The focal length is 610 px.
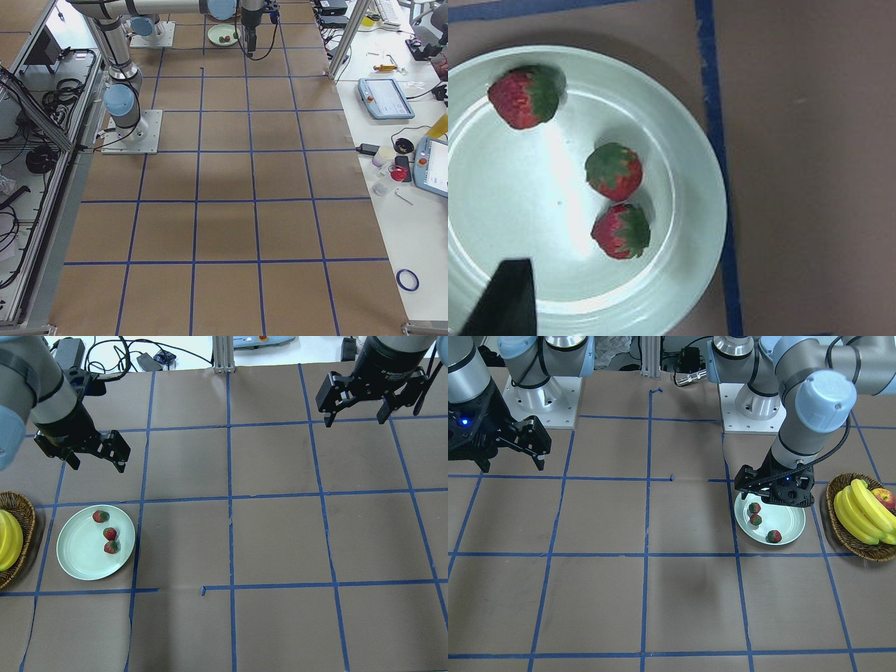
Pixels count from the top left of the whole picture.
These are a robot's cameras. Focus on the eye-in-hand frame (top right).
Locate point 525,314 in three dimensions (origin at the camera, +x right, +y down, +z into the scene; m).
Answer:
(-0.033, 0.033, 0.139)

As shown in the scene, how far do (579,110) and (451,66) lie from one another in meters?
0.075

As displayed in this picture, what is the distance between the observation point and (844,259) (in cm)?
38.6

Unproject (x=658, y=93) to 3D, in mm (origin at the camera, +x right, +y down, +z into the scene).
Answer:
(-7, -40, 326)

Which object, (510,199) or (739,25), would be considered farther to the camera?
(510,199)

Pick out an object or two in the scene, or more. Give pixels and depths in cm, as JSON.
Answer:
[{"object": "plate", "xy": [479, 203], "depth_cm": 36.3}]

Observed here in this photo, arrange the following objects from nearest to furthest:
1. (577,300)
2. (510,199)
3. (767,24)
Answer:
(767,24) → (510,199) → (577,300)

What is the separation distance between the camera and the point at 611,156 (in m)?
0.341

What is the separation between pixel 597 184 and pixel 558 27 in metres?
0.090

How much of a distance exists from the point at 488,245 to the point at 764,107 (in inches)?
7.27

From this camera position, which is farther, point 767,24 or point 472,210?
point 472,210

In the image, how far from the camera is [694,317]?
1.313ft

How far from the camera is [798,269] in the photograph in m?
0.388

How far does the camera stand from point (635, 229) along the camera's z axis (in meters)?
0.348

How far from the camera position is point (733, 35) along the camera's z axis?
331 millimetres

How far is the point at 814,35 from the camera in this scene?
33.1 cm

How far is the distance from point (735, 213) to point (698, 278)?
0.044 meters

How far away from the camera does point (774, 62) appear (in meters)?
0.337
